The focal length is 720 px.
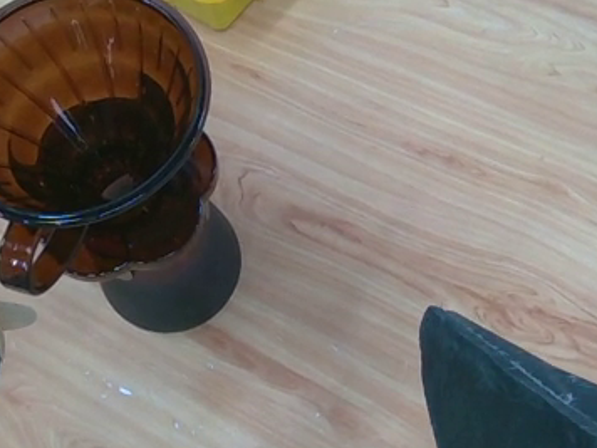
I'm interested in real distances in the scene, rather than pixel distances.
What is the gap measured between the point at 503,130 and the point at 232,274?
20.2cm

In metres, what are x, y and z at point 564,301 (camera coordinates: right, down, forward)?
(0.154, 0.046, 0.443)

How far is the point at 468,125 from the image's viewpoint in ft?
1.610

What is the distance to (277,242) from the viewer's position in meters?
0.461

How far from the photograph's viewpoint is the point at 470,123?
49.1 cm

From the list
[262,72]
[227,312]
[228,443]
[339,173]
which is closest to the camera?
[228,443]

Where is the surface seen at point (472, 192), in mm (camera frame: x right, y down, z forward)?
(107, -20, 472)

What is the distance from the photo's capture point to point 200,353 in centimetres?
43.2

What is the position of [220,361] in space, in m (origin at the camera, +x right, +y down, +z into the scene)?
(-0.048, 0.083, 0.431)

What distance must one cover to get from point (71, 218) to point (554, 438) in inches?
7.36

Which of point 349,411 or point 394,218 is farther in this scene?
point 394,218

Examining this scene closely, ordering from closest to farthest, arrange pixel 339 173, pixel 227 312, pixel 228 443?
pixel 228 443 < pixel 227 312 < pixel 339 173

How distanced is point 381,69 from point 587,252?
178mm

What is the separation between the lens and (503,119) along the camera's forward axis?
0.491 meters

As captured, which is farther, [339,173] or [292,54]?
[292,54]

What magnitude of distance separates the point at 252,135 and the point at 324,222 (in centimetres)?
8.0

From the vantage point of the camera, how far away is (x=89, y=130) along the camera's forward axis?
0.319 m

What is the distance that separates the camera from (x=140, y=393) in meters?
0.424

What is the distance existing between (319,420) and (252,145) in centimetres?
18.6

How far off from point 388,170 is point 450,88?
0.075 m

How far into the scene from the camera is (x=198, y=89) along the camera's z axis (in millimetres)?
264

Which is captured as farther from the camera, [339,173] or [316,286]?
[339,173]

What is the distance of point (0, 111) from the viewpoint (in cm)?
28.4
